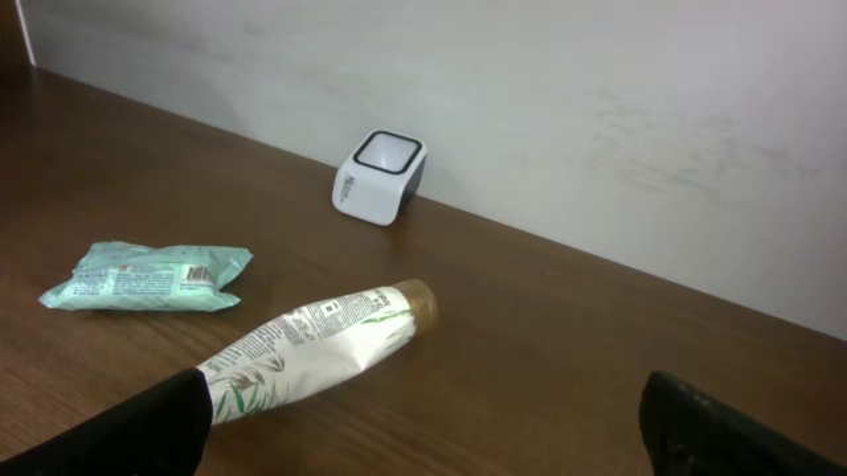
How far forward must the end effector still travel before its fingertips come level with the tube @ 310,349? roughly 6.3 in
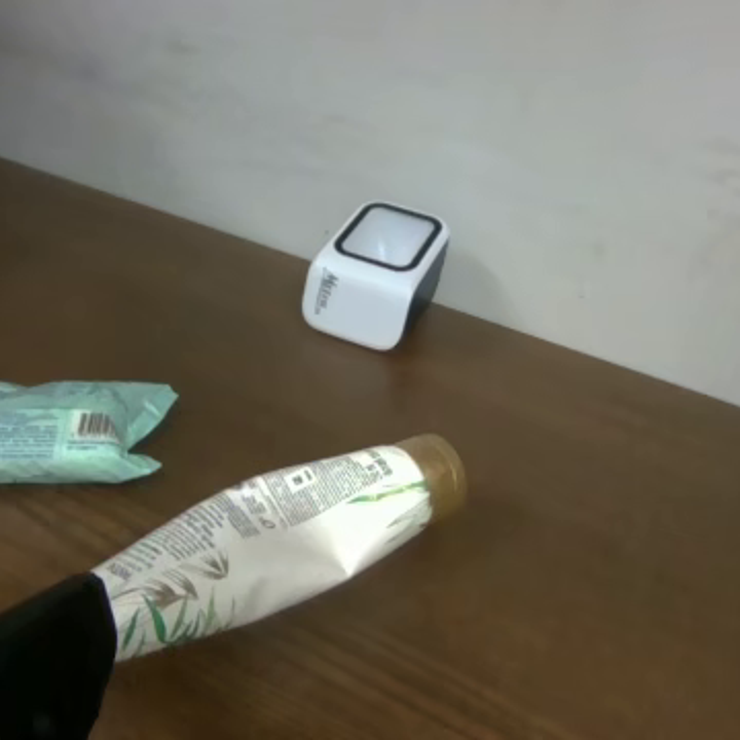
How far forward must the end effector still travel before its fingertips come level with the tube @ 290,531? roughly 6.7 in
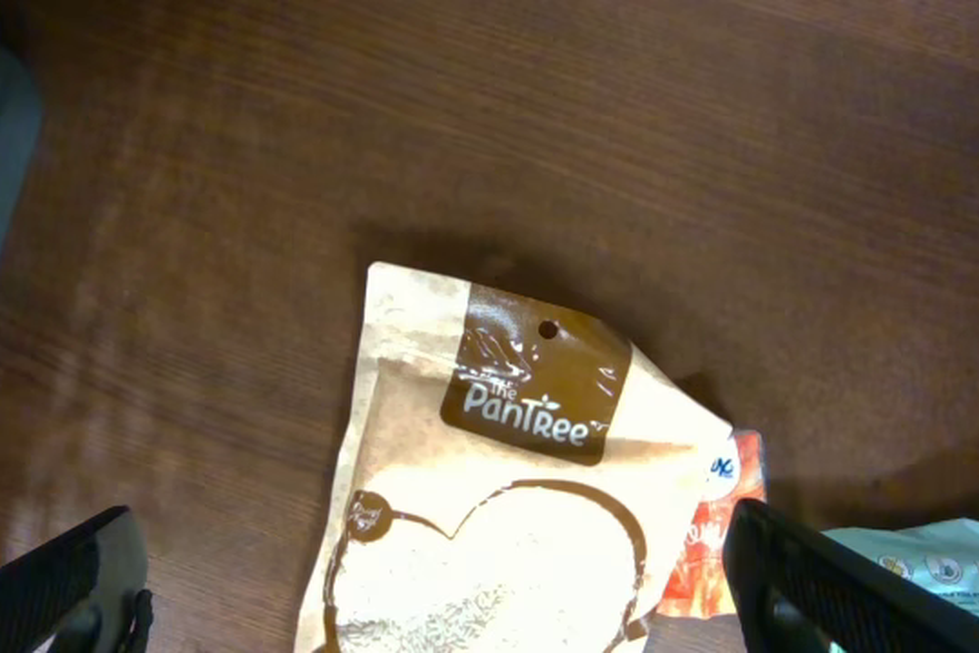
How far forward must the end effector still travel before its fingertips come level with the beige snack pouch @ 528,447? roughly 5.0 in
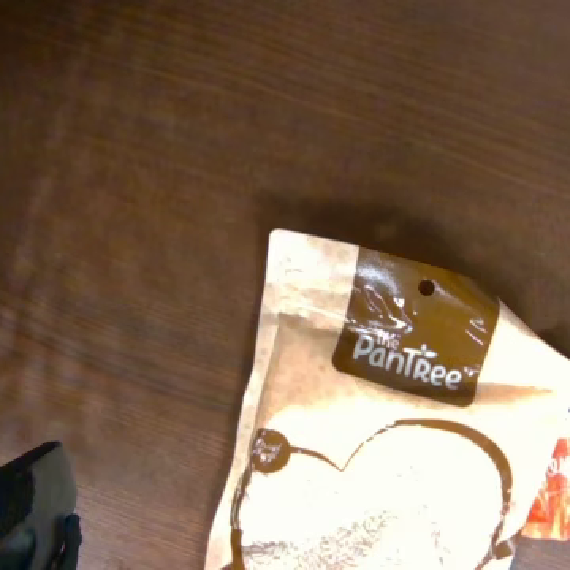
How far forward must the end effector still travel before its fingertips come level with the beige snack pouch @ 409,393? roughly 5.0 in
